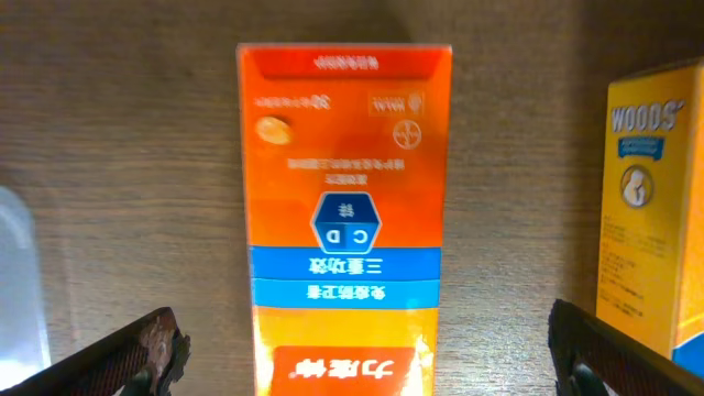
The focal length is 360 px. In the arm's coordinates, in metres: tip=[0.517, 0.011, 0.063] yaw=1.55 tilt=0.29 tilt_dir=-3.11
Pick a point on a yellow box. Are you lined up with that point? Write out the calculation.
Yellow box: pixel (651, 251)
Where the gripper would land: (350, 286)
Error right in the image ~ 0.110 m
Error up in the image ~ 0.011 m
Image right, in the arm's axes = (cos(yaw), sin(yaw)) = (cos(1.55), sin(1.55)) = (0.021, 1.000)
Image up, in the arm's axes = (-sin(yaw), cos(yaw)) = (-1.000, 0.021)
Move = error right * image right + error up * image up = 0.110 * (0.021, 1.000) + 0.011 * (-1.000, 0.021) = (-0.009, 0.110) m
Target = tip + move = (0.517, 0.011) + (-0.009, 0.110) = (0.508, 0.121) m
Distance to move = sqrt((-0.009)**2 + 0.110**2) = 0.110 m
Lined up (within 0.02 m)? 0.110 >= 0.02, so no
